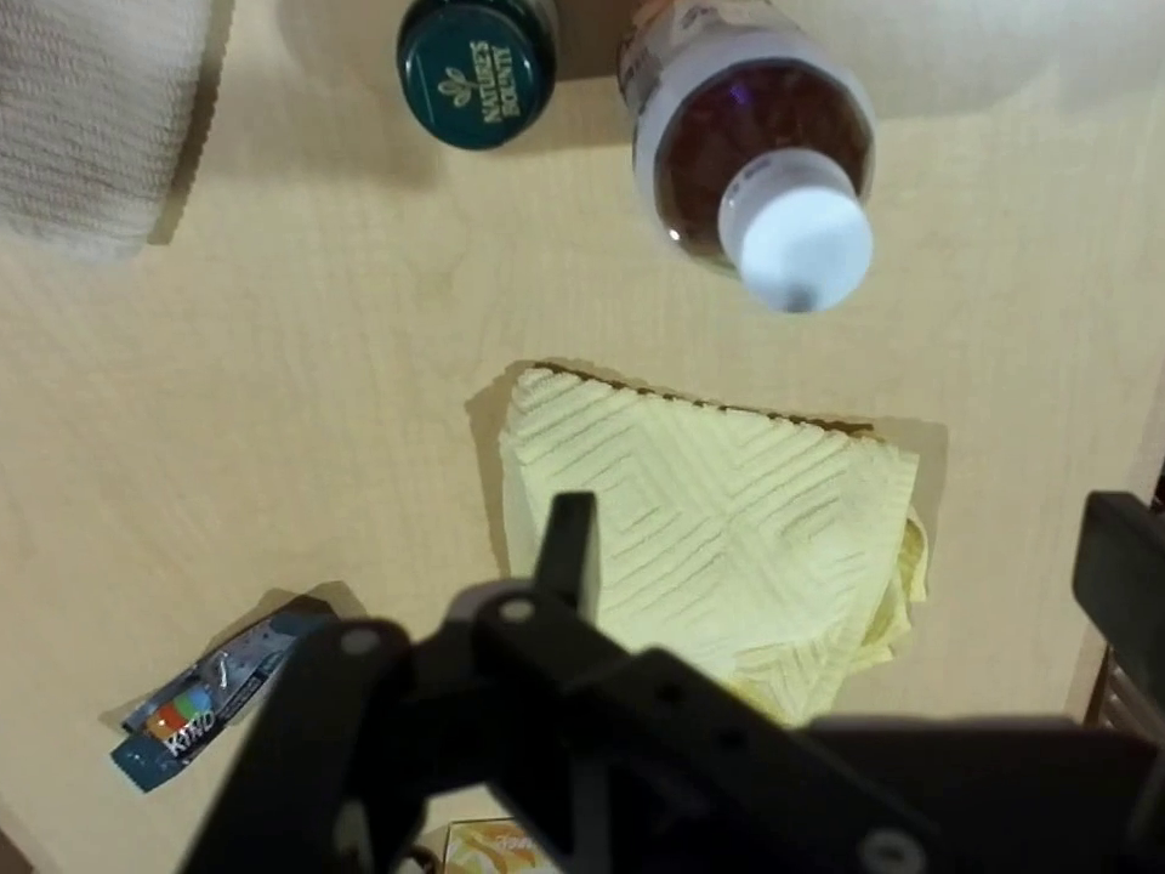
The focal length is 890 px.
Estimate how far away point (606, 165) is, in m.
0.39
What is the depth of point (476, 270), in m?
0.41
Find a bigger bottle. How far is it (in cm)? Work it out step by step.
Position in the image: (754, 119)
Opposite edges: (634, 155), (873, 155)
Size in pixels = 873 − 634 = 239 px
Actual size ≈ 6.2 cm
Distance = focal length × actual size / size in pixels = 890 × 6.2 / 239 = 23.1 cm
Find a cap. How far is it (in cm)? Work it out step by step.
Position in the image: (797, 244)
Opposite edges: (762, 155), (827, 309)
Size in pixels = √((827 − 762)² + (309 − 155)²) = 167 px
Actual size ≈ 3.6 cm
Distance = focal length × actual size / size in pixels = 890 × 3.6 / 167 = 19.2 cm
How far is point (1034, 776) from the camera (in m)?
0.09
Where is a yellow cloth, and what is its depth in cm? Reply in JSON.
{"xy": [765, 556], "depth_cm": 45.4}
